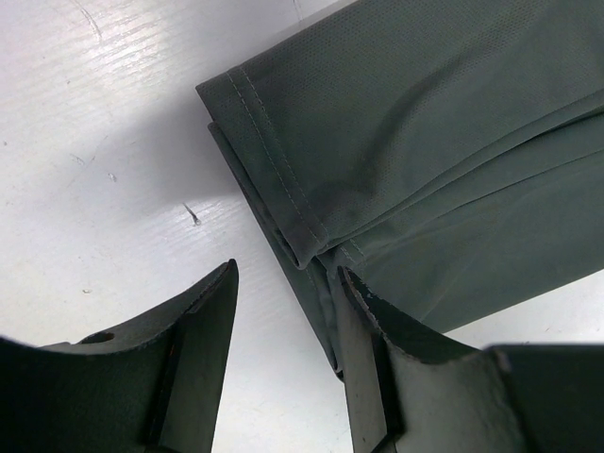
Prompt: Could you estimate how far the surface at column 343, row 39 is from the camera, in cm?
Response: Close to 16.2 cm.

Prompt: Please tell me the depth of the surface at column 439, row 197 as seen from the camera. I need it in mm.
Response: Estimated at 206 mm.

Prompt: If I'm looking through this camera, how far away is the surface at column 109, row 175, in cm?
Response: Looks like 16.9 cm.

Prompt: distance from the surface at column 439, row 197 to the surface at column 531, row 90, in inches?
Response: 3.0 in or so.

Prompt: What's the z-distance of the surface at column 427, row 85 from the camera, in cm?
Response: I'd estimate 18.0 cm.

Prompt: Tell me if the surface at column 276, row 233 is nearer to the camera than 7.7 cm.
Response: no

